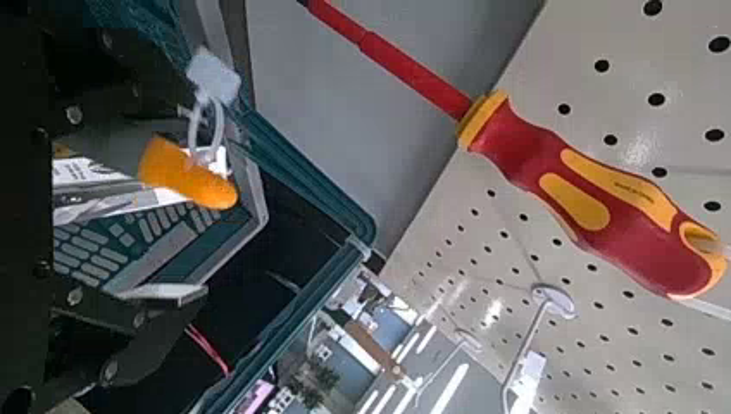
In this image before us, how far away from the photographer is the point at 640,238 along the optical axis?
0.122 meters

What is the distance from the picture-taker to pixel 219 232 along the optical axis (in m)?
0.349

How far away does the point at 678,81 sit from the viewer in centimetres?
16.3

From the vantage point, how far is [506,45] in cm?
23.1

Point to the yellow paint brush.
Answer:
(181, 169)

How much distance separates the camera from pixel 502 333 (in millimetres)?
399

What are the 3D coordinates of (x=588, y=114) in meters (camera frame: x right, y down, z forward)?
(0.117, -0.051, 0.196)

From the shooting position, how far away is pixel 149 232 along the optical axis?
1.102ft

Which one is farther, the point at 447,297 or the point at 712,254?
the point at 447,297

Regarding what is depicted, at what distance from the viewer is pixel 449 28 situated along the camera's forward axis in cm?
24.9

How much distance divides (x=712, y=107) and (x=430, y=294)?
326 millimetres

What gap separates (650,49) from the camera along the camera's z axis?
16.2 cm

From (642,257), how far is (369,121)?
27.1 cm

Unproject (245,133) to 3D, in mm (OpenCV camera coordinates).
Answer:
(-72, -46, 219)

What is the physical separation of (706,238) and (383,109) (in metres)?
0.256

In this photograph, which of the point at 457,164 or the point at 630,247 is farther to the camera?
the point at 457,164

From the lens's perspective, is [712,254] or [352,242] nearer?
[712,254]

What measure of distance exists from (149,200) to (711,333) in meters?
0.399
